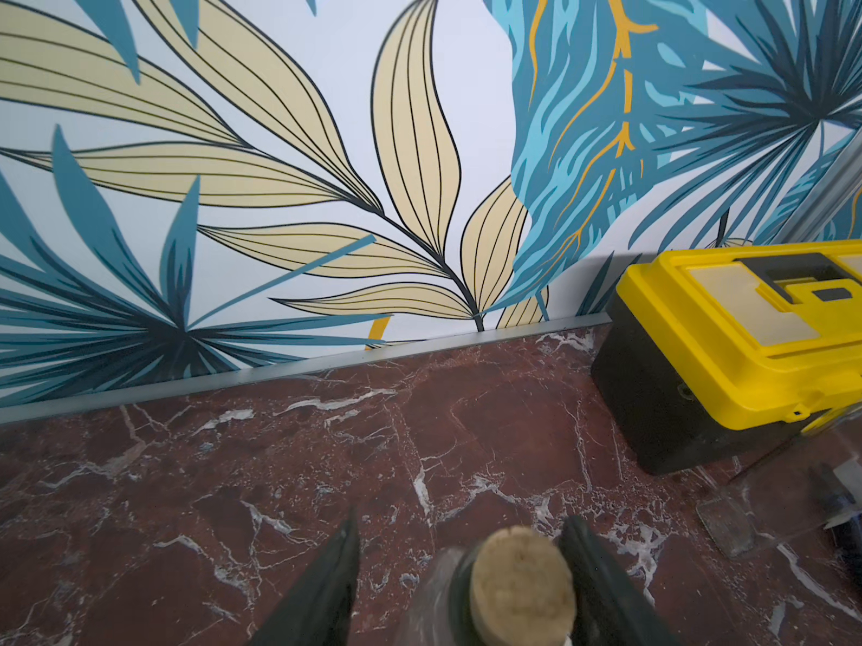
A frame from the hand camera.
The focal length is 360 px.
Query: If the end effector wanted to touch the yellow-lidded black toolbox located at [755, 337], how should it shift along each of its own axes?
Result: right by 9.6 in; down by 2.2 in; forward by 7.9 in
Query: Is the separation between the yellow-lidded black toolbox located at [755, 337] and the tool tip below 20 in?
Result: yes
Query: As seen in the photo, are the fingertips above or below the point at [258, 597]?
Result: above
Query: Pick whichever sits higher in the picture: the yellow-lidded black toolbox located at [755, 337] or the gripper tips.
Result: the yellow-lidded black toolbox located at [755, 337]
